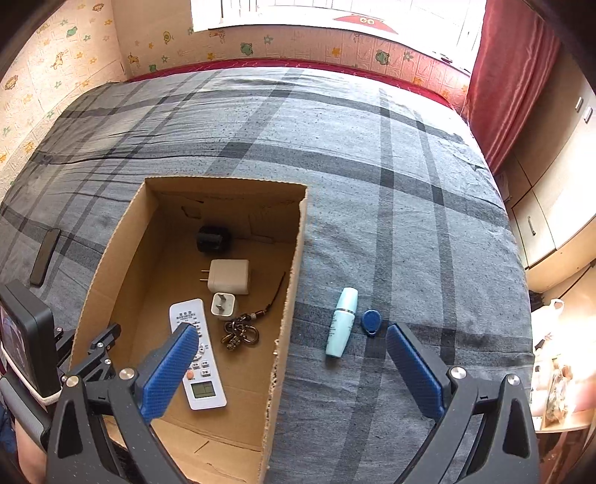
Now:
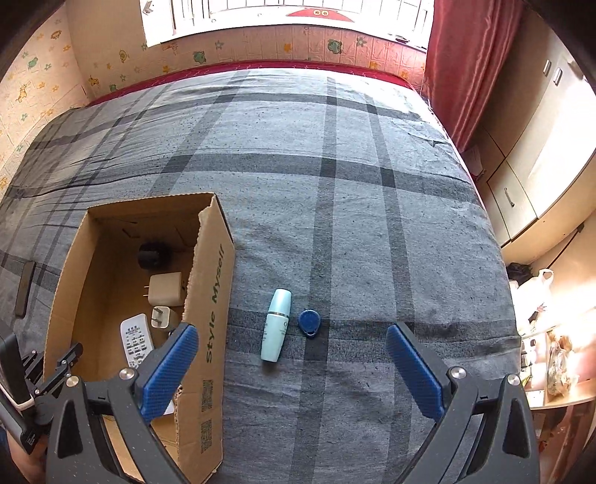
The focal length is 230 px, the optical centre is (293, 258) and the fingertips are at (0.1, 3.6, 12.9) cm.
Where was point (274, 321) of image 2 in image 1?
[343, 317]
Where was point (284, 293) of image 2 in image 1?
[353, 292]
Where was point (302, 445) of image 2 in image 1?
[353, 440]
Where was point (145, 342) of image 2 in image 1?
[201, 329]
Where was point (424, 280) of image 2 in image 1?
[465, 293]
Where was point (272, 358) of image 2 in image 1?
[338, 353]
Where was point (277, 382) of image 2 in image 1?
[338, 377]
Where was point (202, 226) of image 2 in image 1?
[301, 216]
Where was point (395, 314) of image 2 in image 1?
[442, 321]
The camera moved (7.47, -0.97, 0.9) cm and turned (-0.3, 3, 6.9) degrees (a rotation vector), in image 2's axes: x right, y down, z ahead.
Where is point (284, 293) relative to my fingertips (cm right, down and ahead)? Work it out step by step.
Same point in image 1: (353, 292)
Lens distortion: small
With the camera's turn undone = (353, 292) rotated by (0.3, -3, -6.9) degrees = (344, 284)
Disparity in x = 344 - 284 = 60 px
Pixels from centre = 344 - 293 = 51 px
Depth = (focal length * move right - pixels from centre * move ahead) / disparity = (230 * 7.47 - 51 * 0.9) / 60 = (1718.1 - 45.9) / 60 = 1672.2 / 60 = 27.9 cm
Right of the camera = (x - centre x) * depth / focal length = (284 - 293) * 27.9 / 230 = -1.1 cm
Down from the camera = (y - centre y) * depth / focal length = (293 - 258) * 27.9 / 230 = 4.2 cm
Offset = (right, down, depth) - fingertips = (-1.1, 4.2, 27.9) - (0.1, 3.6, 12.9) = (-1.2, 0.6, 15.0) cm
Would closing now pinch that exact spot? no
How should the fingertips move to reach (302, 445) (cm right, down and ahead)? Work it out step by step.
Same point in image 1: (353, 440)
Lens distortion: too large to triangulate
Depth: about 19.7 cm
Right of the camera: about 1.0 cm
Down from the camera: about 21.3 cm
Offset = (right, down, depth) - fingertips = (1.0, 21.3, 19.7) - (0.1, 3.6, 12.9) = (0.9, 17.7, 6.8) cm
Would closing now pinch that exact spot? no
